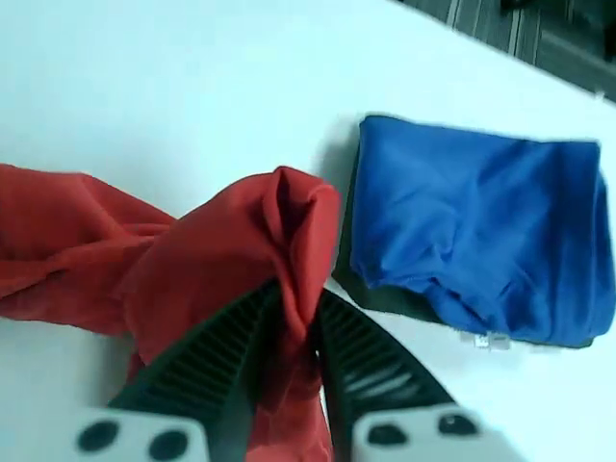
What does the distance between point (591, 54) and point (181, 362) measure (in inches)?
78.86

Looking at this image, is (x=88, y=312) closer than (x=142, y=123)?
Yes

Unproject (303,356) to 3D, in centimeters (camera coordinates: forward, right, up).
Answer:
(12.6, -0.4, -3.6)

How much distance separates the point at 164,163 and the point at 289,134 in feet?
0.298

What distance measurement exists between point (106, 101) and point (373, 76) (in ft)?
0.666

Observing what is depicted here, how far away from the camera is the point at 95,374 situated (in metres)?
0.242

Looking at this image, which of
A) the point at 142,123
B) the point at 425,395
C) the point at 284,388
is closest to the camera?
the point at 425,395

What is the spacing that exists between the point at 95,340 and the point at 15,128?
5.64 inches

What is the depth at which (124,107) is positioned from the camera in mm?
294

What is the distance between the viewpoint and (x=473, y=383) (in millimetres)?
296

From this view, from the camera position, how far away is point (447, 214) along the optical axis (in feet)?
0.870

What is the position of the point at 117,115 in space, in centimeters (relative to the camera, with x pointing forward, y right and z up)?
(29.2, -13.3, 7.8)

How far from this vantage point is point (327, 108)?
13.22 inches

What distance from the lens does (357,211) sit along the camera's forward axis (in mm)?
266

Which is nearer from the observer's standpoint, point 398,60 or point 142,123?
point 142,123

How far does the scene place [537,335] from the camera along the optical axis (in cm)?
25.3

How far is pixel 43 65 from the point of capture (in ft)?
0.946

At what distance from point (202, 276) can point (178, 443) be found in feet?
0.274

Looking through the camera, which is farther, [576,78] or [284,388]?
[576,78]

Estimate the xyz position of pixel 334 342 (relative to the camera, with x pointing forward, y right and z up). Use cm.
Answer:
(10.5, 0.4, -2.7)

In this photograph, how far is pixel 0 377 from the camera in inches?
9.08

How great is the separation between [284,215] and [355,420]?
0.230 ft

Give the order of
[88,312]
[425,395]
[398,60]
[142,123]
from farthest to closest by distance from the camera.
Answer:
1. [398,60]
2. [142,123]
3. [88,312]
4. [425,395]
